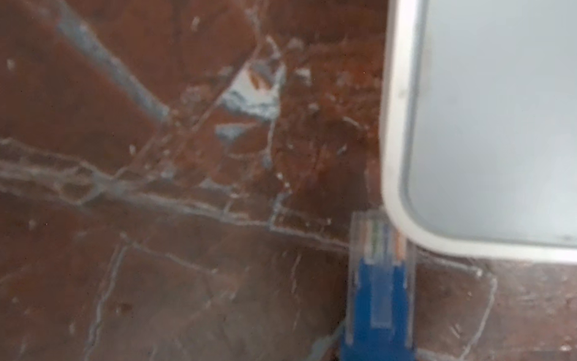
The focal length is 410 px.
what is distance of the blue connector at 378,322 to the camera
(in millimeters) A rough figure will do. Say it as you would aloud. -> seventy-one millimetres
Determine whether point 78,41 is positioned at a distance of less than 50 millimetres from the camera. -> nope
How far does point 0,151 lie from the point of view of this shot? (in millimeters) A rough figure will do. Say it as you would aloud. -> ninety-two millimetres
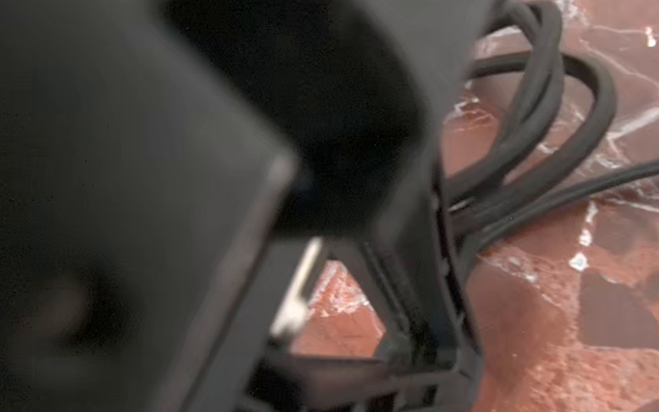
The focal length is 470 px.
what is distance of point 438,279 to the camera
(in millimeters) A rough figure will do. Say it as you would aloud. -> eighty-nine millimetres
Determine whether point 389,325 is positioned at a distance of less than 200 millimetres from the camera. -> yep
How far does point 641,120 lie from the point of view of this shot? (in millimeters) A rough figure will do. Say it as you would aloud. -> one hundred seventy-five millimetres
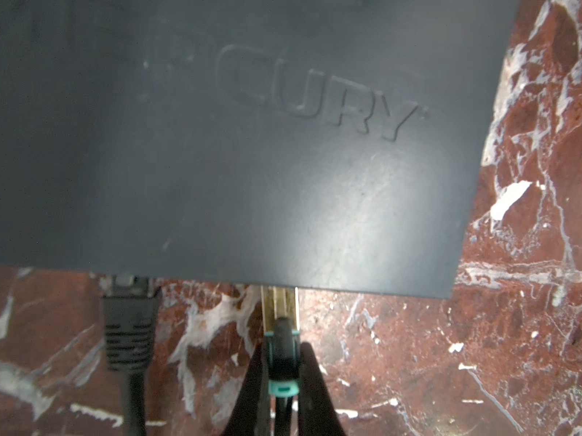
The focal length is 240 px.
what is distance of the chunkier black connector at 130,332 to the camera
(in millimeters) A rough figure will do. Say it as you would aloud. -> sixty-seven millimetres
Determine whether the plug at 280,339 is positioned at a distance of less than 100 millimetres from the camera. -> yep
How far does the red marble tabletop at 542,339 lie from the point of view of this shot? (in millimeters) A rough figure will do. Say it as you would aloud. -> one hundred forty-four millimetres
